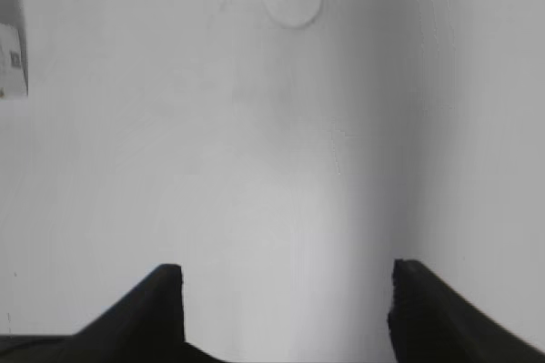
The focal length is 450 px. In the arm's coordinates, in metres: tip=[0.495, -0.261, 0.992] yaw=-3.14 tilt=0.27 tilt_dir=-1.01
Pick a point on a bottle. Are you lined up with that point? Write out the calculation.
Bottle: pixel (13, 59)
Going straight down, the gripper lands at: (324, 179)
Gap right in the picture ≈ -0.229 m
Gap up in the picture ≈ 0.085 m
Picture right, in the arm's axes = (cos(yaw), sin(yaw)) = (cos(-3.14), sin(-3.14)) = (-1.000, -0.002)
Picture up, in the arm's axes = (-sin(yaw), cos(yaw)) = (0.002, -1.000)
Move = gap right × picture right + gap up × picture up = -0.229 × (-1.000, -0.002) + 0.085 × (0.002, -1.000) = (0.229, -0.085) m
Goal = tip + move = (0.495, -0.261) + (0.229, -0.085) = (0.724, -0.346) m
Length of the move = √(0.229² + (-0.085)²) = 0.244 m
Lined up (within 0.02 m)? 0.244 ≥ 0.02, so no
